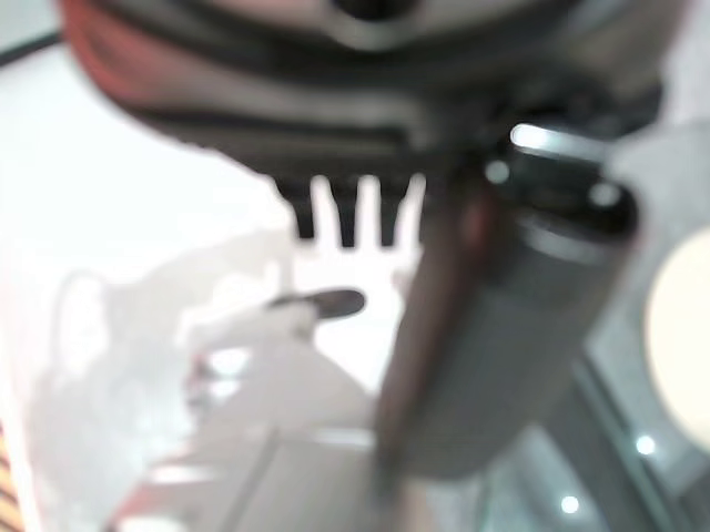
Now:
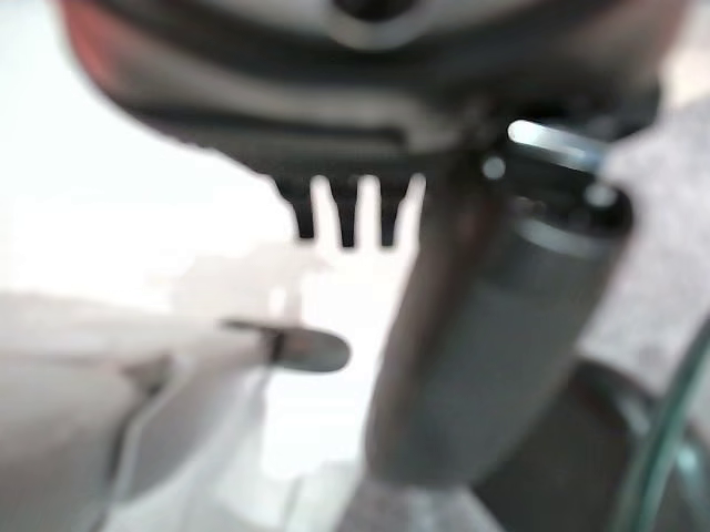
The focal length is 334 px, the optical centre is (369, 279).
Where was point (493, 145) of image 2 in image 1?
on the gripper
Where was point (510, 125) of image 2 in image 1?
on the gripper
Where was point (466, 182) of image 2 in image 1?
on the gripper
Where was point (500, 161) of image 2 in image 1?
on the gripper
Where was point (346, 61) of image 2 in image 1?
on the gripper
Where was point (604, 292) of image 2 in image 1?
on the gripper
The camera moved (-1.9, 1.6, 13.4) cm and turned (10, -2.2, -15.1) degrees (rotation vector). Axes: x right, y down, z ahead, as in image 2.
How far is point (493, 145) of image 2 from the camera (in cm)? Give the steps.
Same point in image 1: it moves with the camera, so can't triangulate
Estimated depth ≈ 5.0 cm
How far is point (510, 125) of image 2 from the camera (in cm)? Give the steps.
Same point in image 1: it moves with the camera, so can't triangulate
Estimated depth ≈ 4.6 cm
